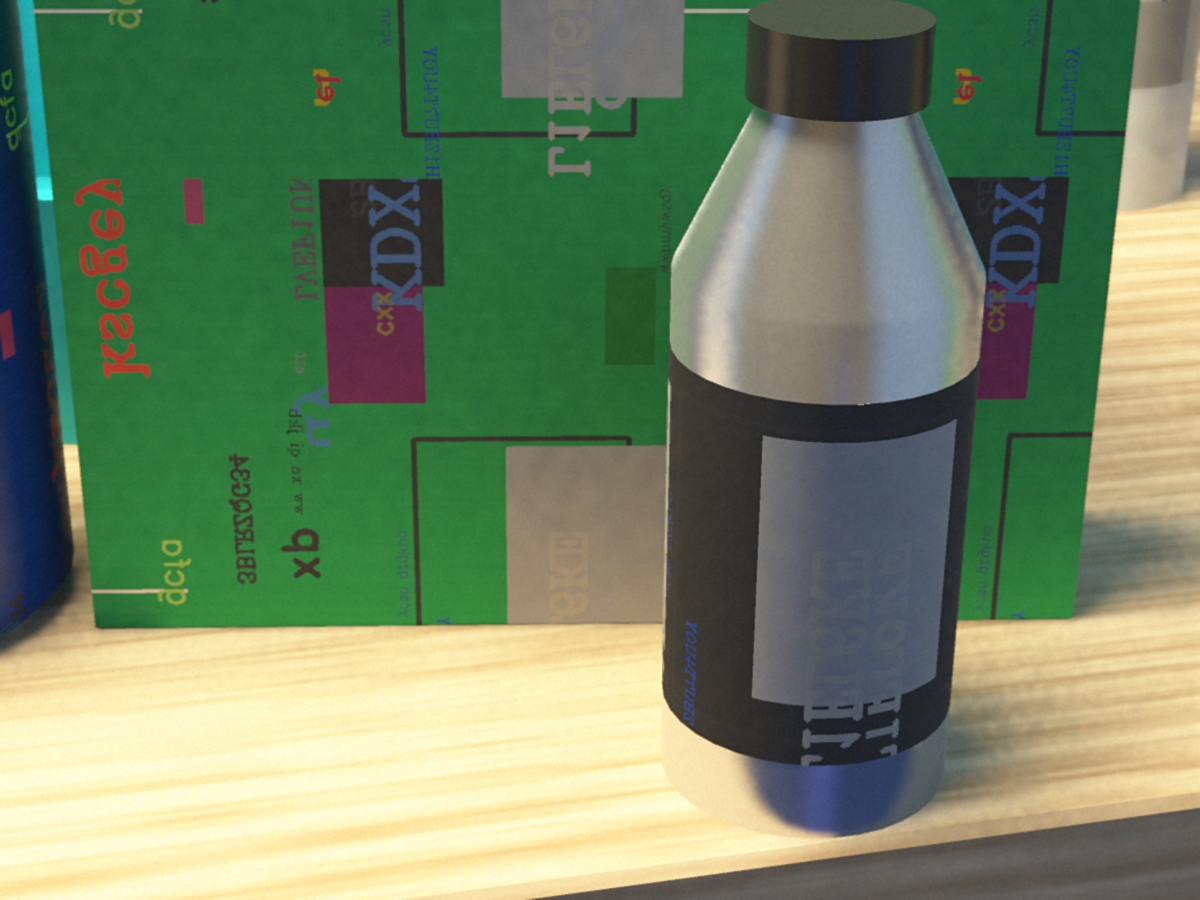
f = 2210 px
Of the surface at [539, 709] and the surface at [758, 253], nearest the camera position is the surface at [758, 253].
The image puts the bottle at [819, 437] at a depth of 35.4 cm.
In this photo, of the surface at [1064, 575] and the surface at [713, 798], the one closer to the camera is the surface at [713, 798].
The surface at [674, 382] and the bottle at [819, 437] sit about 3.0 cm from each other.
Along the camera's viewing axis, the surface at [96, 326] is 42.4 cm out.
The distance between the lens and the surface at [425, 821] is 39.0 cm.
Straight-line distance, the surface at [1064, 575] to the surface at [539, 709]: 11.3 cm.
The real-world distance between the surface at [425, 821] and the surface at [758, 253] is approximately 11.9 cm.
